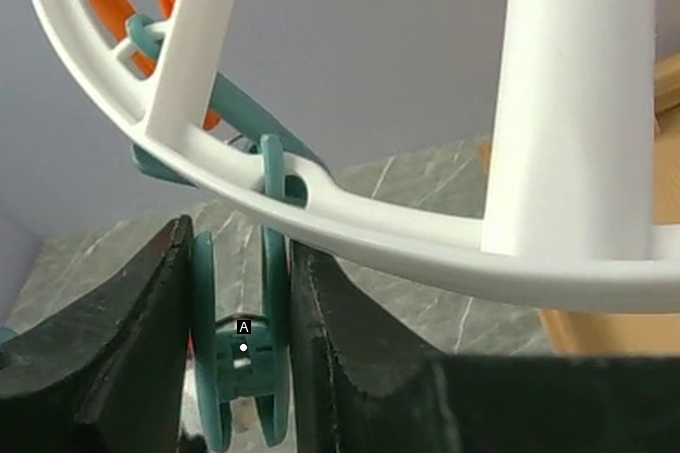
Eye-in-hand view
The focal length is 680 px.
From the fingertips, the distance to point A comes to 25 millimeters.
